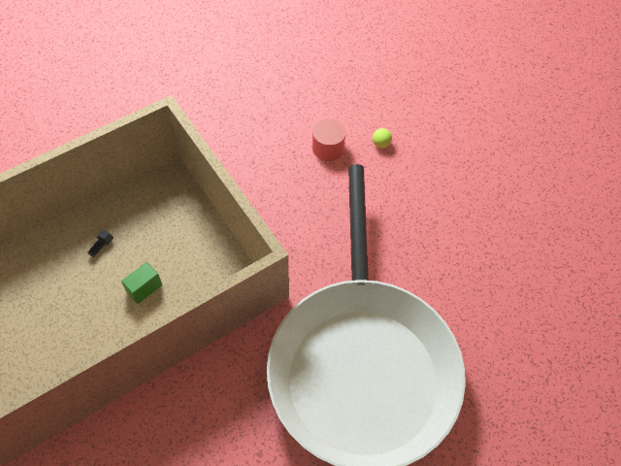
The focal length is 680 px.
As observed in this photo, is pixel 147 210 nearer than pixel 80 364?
No

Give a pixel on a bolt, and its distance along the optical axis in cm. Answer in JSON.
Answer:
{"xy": [100, 243], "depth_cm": 93.5}

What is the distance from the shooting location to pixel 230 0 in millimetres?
1211

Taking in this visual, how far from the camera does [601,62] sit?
1150 millimetres

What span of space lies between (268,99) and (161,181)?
0.735 feet

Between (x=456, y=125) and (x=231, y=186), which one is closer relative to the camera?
(x=231, y=186)

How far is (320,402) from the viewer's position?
841 millimetres

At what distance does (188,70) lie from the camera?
3.686ft

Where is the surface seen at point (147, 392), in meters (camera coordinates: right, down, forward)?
(-0.204, 0.199, 0.847)

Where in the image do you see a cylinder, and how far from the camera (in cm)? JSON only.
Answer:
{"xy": [328, 140], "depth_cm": 100.4}

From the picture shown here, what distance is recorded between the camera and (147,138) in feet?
3.13

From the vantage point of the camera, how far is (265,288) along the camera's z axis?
33.45 inches

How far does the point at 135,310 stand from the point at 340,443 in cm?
31.8

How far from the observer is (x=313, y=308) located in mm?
878

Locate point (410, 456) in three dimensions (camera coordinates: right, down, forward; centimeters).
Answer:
(11.5, 25.6, 77.7)

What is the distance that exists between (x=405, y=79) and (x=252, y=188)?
0.33 m

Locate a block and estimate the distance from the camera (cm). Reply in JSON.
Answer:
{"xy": [142, 282], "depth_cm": 88.2}

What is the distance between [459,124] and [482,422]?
471 mm

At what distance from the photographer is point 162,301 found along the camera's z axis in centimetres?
90.7

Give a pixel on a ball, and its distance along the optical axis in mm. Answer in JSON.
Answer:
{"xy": [381, 138], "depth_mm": 1025}
